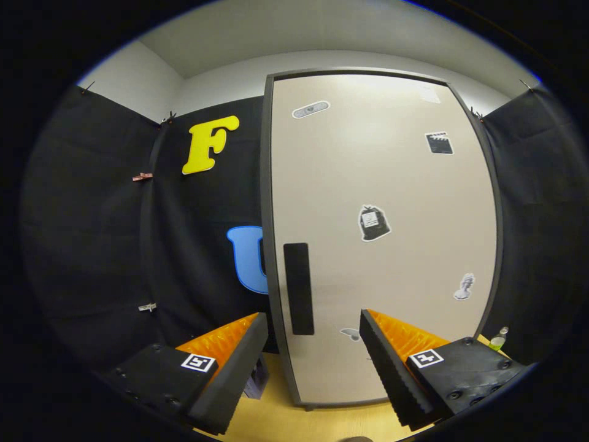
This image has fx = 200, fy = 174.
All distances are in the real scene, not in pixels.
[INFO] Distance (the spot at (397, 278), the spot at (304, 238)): 0.14 metres
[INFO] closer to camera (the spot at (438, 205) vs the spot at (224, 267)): the spot at (438, 205)
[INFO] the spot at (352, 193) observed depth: 0.25 metres
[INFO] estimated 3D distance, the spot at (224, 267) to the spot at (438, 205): 0.79 metres
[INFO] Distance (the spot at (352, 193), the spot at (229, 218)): 0.64 metres
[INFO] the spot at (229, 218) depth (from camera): 0.79 metres
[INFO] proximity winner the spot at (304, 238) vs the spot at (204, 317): the spot at (304, 238)
